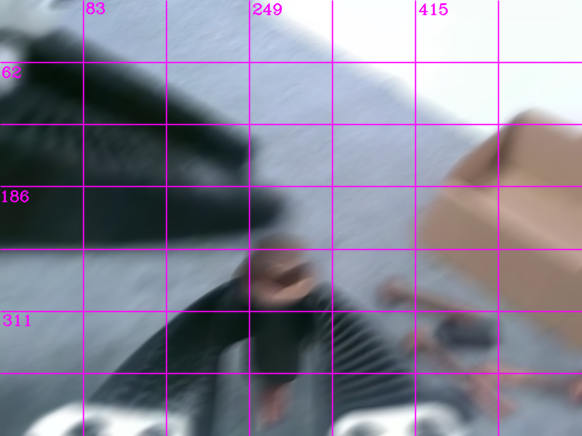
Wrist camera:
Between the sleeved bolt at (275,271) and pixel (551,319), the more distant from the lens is pixel (551,319).
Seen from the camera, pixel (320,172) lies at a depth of 0.393 m.
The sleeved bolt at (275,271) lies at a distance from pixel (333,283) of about 0.195 m.
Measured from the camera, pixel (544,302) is 0.286 m away.
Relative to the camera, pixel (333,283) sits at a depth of 0.303 m.
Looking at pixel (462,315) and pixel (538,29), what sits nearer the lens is pixel (462,315).
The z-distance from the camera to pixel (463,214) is 0.294 m.
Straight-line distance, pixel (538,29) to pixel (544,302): 0.285 m.
